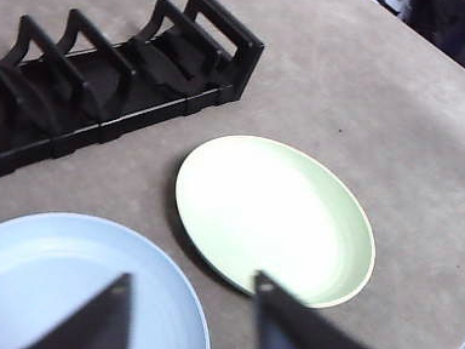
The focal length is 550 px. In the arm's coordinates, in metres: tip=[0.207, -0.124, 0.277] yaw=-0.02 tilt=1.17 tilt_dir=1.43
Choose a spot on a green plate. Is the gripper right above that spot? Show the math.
Green plate: pixel (275, 216)
Spot straight below the gripper: below the image
Error right in the image ≈ 0.161 m
Error up in the image ≈ 0.295 m
Image right, in the arm's axes = (cos(yaw), sin(yaw)) = (cos(-0.02), sin(-0.02)) = (1.000, -0.020)
Image up, in the arm's axes = (-sin(yaw), cos(yaw)) = (0.020, 1.000)
Move = error right × image right + error up × image up = 0.161 × (1.000, -0.020) + 0.295 × (0.020, 1.000) = (0.167, 0.292) m
New position = tip + move = (0.207, -0.124) + (0.167, 0.292) = (0.374, 0.168) m
Distance to move = √(0.167² + 0.292²) = 0.336 m
Lined up (within 0.02 m)? 0.336 ≥ 0.02, so no
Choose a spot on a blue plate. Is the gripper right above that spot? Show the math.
Blue plate: pixel (15, 293)
Spot straight below the gripper: below the image
Error right in the image ≈ -0.059 m
Error up in the image ≈ 0.162 m
Image right, in the arm's axes = (cos(yaw), sin(yaw)) = (cos(-0.02), sin(-0.02)) = (1.000, -0.020)
Image up, in the arm's axes = (-sin(yaw), cos(yaw)) = (0.020, 1.000)
Move = error right × image right + error up × image up = -0.059 × (1.000, -0.020) + 0.162 × (0.020, 1.000) = (-0.056, 0.163) m
New position = tip + move = (0.207, -0.124) + (-0.056, 0.163) = (0.151, 0.039) m
Distance to move = √((-0.056)² + 0.163²) = 0.172 m
Lined up (within 0.02 m)? 0.172 ≥ 0.02, so no
